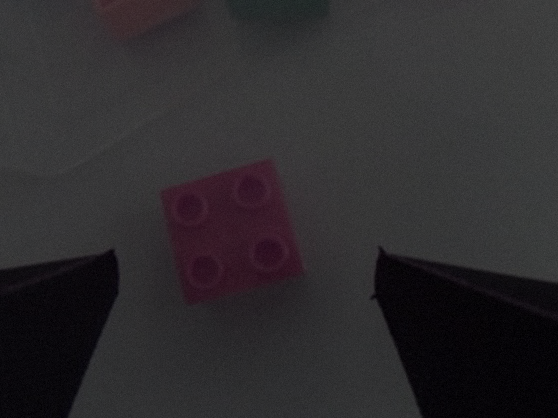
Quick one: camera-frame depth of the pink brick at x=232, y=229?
Roughly 11.2 centimeters from the viewpoint.
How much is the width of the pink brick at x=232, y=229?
Close to 3.1 centimeters.
